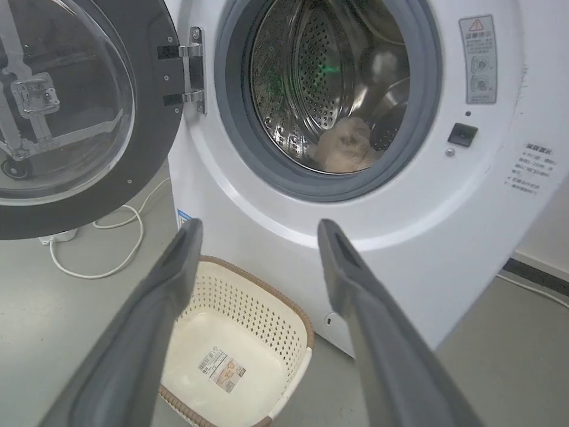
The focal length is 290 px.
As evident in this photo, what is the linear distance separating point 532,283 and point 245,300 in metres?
0.81

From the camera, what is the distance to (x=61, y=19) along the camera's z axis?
0.950ft

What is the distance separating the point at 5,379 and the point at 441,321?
30.49 inches

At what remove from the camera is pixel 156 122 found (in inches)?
18.72

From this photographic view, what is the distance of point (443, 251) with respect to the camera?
1.260 ft

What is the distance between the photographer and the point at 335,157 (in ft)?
1.98

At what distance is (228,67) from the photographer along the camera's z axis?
0.47 m

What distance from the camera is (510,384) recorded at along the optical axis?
620mm

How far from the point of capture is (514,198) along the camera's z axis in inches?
12.45

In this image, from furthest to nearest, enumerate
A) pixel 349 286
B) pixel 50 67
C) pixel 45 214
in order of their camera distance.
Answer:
pixel 45 214
pixel 50 67
pixel 349 286

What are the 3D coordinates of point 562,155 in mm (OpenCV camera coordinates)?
(252, -53, 279)

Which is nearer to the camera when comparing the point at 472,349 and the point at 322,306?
the point at 322,306

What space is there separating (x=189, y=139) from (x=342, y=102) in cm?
42.2

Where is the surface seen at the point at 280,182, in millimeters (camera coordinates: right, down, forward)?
(-9, -54, 513)

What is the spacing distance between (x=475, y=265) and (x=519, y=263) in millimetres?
647

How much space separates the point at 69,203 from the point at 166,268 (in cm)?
48.3

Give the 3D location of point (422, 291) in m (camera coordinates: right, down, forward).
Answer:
(0.191, 0.109, 0.427)

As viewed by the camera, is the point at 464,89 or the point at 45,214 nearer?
the point at 464,89

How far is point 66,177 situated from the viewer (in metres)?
0.37

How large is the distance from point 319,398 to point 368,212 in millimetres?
371

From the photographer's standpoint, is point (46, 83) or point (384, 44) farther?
point (384, 44)

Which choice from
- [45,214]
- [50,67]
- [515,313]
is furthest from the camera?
[515,313]

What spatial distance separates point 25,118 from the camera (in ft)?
1.02
